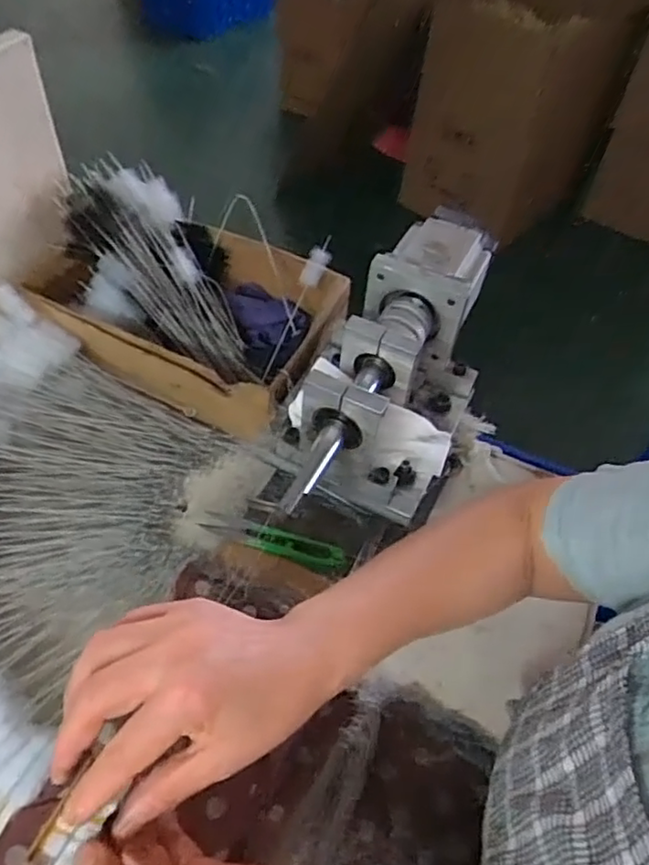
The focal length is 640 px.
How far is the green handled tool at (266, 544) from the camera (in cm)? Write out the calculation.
Edges: (208, 519), (347, 565)
Real span parallel to the image plane: about 11.7 cm
Span in pixels = sqrt((347 - 208)^2 + (565 - 519)^2) = 146 px
Distance from the camera = focal length * real span / span in pixels = 640 * 11.7 / 146 = 51.3 cm
